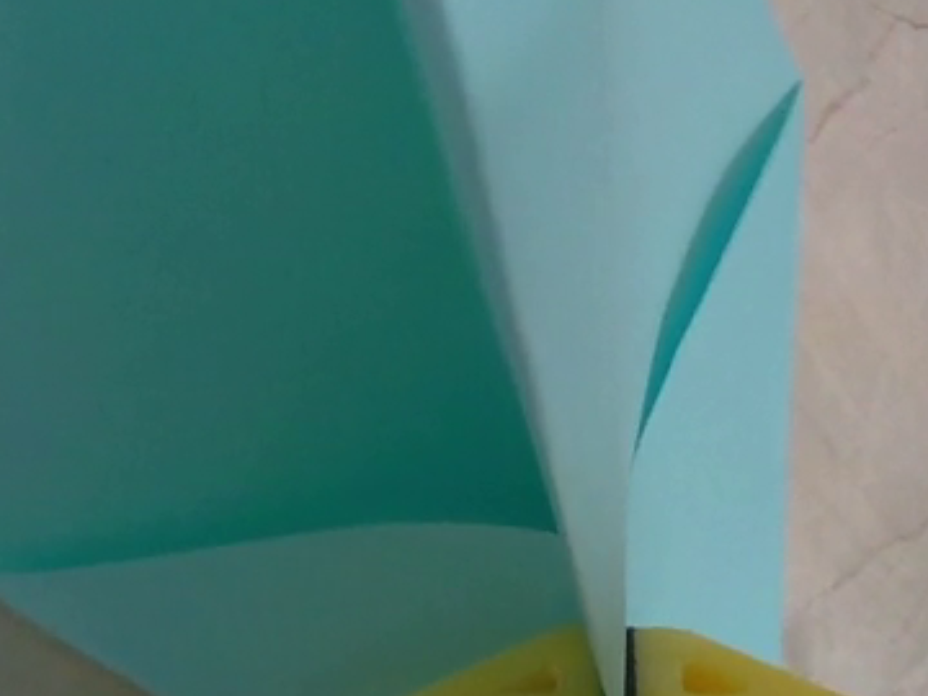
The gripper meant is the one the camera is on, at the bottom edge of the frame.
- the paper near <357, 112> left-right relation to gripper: left
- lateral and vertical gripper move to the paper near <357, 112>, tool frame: left by 2.3 cm, then up by 4.9 cm
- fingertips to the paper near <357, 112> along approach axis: 1.7 cm
